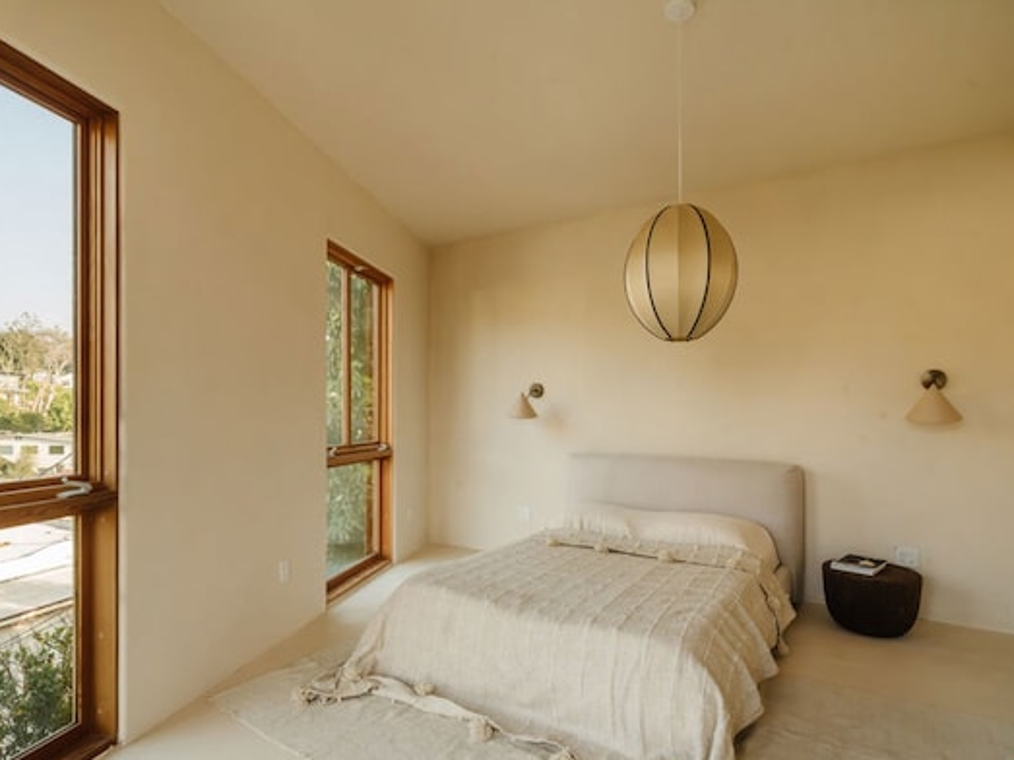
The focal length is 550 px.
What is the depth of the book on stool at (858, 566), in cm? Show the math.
Opposite edges: (831, 560), (884, 570)
True span across the line of sight: about 30.8 cm
Apparent span = sqrt((884 - 831)^2 + (570 - 560)^2) = 54 px
Distance from the camera = focal length * true span / apparent span = 550 * 30.8 / 54 = 313.7 cm
